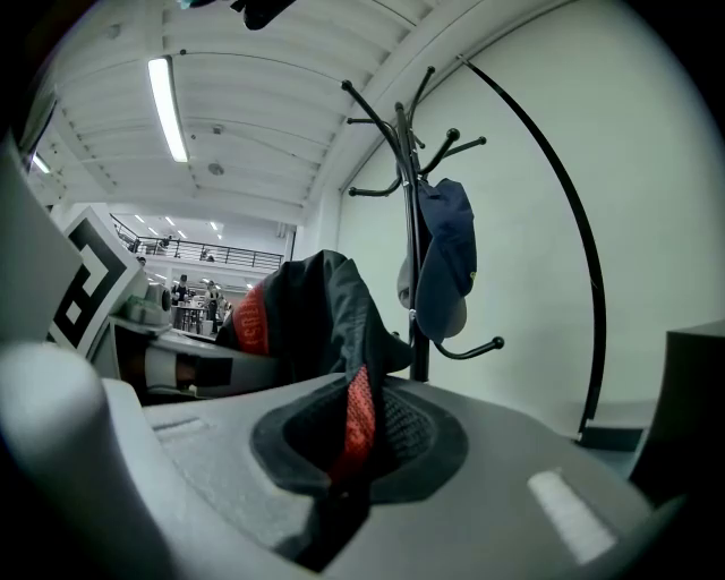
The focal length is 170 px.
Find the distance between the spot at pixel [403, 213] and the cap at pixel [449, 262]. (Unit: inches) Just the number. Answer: 32.8
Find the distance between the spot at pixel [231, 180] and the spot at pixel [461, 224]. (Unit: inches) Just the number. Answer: 121.1
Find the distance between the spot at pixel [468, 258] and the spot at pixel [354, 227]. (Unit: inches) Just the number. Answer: 55.8
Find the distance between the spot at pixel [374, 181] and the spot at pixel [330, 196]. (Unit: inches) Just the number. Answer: 31.7
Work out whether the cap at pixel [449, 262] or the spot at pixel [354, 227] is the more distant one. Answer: spot at pixel [354, 227]
